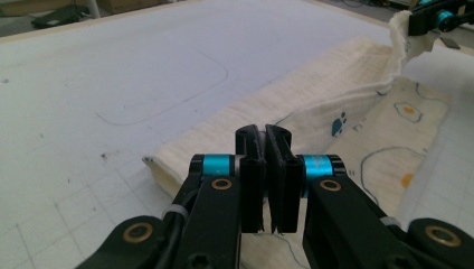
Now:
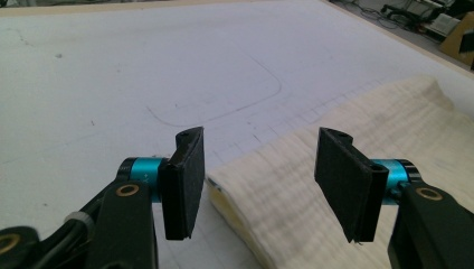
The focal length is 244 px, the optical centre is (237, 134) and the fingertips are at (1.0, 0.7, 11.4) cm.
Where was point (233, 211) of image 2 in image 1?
[166, 173]
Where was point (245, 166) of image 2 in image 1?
[182, 140]
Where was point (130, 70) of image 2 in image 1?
[78, 82]
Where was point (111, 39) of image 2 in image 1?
[58, 58]
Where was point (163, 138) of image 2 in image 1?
[112, 137]
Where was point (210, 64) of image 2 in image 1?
[158, 65]
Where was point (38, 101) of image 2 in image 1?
out of view
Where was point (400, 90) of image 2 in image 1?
[335, 53]
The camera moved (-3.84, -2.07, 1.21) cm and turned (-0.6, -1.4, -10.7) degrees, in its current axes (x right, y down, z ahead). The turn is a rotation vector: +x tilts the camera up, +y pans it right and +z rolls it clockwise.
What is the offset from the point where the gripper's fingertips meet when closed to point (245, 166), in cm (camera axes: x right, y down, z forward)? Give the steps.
Match in image 1: (182, 140)
Lens distortion: small
Corrected for the turn = (182, 140) rotated by (0.6, 1.4, 10.7) degrees = (188, 128)
Disparity in x = 188 - 245 = -57 px
Pixels from centre = 188 - 237 = -49 px
Depth = (focal length * move right - pixels from centre * move ahead) / disparity = (244 * (-3.84) - (-49) * 1.21) / (-57) = (-936.96 - (-59.29)) / (-57) = -877.67 / (-57) = 15.4 cm
Right of the camera = (x - centre x) * depth / focal length = (245 - 237) * 15.4 / 244 = 0.5 cm
Down from the camera = (y - centre y) * depth / focal length = (166 - 134) * 15.4 / 244 = 2.0 cm
Offset = (right, down, depth) - fingertips = (0.5, 2.0, 15.4) - (1.0, 0.7, 11.4) = (-0.5, 1.3, 4.0) cm
Between the fingers? no
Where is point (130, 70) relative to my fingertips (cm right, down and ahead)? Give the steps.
Match in image 1: (78, 82)
Lens distortion: small
Corrected for the turn = (78, 82) rotated by (0.6, 1.4, 10.7) degrees = (98, 52)
Disparity in x = 98 - 130 = -32 px
Pixels from centre = 98 - 237 = -139 px
Depth = (focal length * move right - pixels from centre * move ahead) / disparity = (244 * (-3.84) - (-139) * 1.21) / (-32) = (-936.96 - (-168.19)) / (-32) = -768.77 / (-32) = 24.0 cm
Right of the camera = (x - centre x) * depth / focal length = (130 - 237) * 24.0 / 244 = -10.5 cm
Down from the camera = (y - centre y) * depth / focal length = (70 - 134) * 24.0 / 244 = -6.3 cm
Offset = (right, down, depth) - fingertips = (-10.5, -6.3, 24.0) - (1.0, 0.7, 11.4) = (-11.5, -7.0, 12.6) cm
Between the fingers? no
